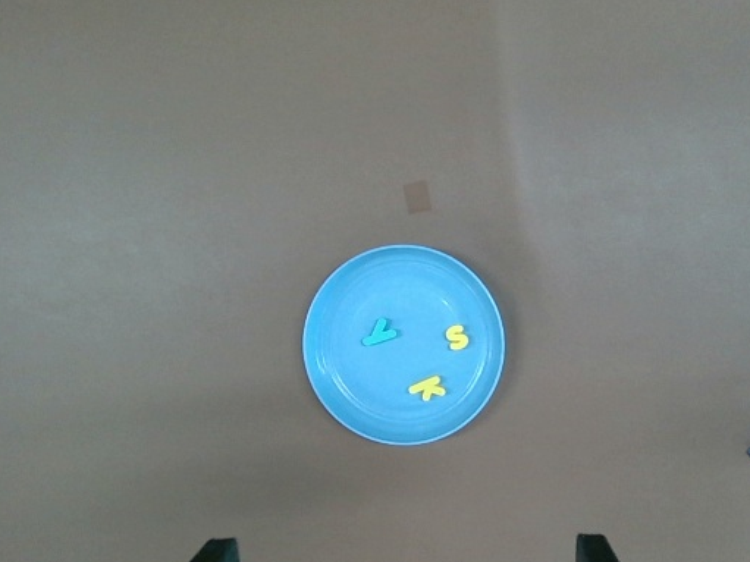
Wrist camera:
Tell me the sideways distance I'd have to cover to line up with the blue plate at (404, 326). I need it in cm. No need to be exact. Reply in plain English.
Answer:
With respect to the gripper tips, the lateral displacement of the blue plate at (404, 326) is 3 cm to the left.
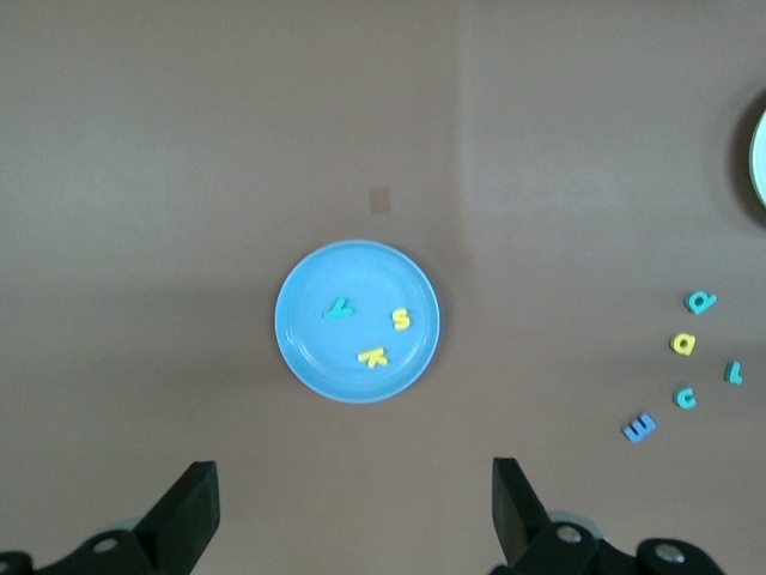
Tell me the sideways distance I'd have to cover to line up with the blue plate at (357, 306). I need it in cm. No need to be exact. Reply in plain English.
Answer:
With respect to the gripper tips, the lateral displacement of the blue plate at (357, 306) is 3 cm to the left.
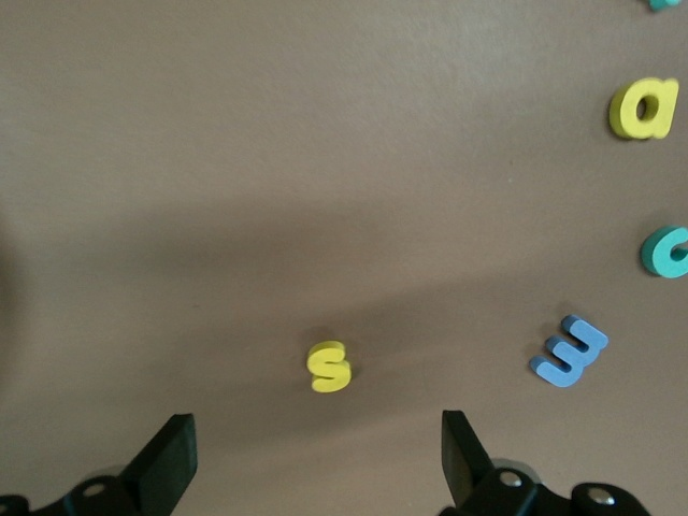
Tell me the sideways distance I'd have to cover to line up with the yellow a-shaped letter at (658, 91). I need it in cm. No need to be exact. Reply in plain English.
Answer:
With respect to the gripper tips, the lateral displacement of the yellow a-shaped letter at (658, 91) is 15 cm to the right.
